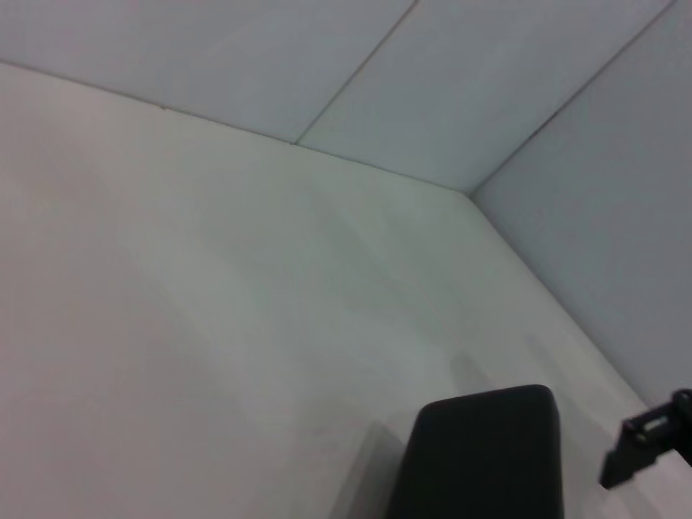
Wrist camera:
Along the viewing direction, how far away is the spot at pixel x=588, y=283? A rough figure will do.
0.78 metres
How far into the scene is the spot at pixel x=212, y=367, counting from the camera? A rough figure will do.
0.28 metres
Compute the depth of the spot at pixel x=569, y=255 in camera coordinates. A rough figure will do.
0.79 metres
